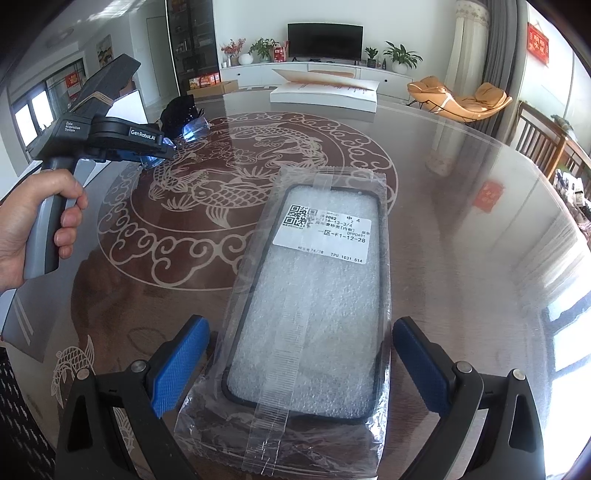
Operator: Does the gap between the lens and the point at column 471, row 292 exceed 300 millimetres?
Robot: No
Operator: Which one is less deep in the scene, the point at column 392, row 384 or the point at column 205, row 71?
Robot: point at column 392, row 384
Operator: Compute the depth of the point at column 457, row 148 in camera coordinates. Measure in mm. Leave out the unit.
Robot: 277
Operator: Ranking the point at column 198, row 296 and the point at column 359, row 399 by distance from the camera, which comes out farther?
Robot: point at column 198, row 296
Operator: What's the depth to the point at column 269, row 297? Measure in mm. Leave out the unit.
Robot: 120
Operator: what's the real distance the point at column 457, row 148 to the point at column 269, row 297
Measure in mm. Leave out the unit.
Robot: 374
